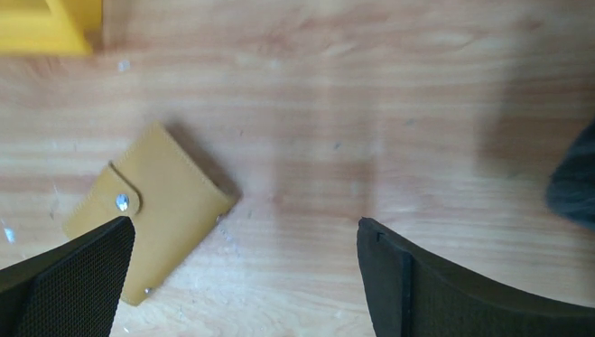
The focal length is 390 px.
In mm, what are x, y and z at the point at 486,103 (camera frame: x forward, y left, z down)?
(242, -111, -38)

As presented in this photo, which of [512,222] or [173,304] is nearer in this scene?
[512,222]

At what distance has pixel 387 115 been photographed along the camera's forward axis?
24.8 cm

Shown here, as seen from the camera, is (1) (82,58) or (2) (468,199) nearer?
(2) (468,199)

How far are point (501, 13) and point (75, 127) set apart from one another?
0.949ft

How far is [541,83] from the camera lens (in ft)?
0.782

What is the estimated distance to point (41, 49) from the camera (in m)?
0.244

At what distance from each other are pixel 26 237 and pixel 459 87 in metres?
0.321

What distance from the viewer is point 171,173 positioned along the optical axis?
24.1 cm

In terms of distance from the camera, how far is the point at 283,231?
0.255 metres

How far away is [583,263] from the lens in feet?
0.777

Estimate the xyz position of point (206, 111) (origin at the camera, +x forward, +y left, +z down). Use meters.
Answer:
(0.259, 0.062, -0.038)

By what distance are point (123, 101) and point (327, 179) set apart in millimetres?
153

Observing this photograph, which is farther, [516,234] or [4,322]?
[516,234]

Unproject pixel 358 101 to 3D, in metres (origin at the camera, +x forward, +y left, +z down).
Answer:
(0.249, -0.038, -0.042)

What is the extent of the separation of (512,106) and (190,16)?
0.210 m

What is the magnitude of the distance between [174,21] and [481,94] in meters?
0.202

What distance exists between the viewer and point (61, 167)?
27.2 cm

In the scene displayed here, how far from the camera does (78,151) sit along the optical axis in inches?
10.63

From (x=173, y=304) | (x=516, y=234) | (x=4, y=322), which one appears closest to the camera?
(x=4, y=322)

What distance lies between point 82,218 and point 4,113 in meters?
0.112

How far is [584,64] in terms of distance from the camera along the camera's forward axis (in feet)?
0.774

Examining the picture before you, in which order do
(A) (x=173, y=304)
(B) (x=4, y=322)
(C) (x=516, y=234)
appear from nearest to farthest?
1. (B) (x=4, y=322)
2. (C) (x=516, y=234)
3. (A) (x=173, y=304)
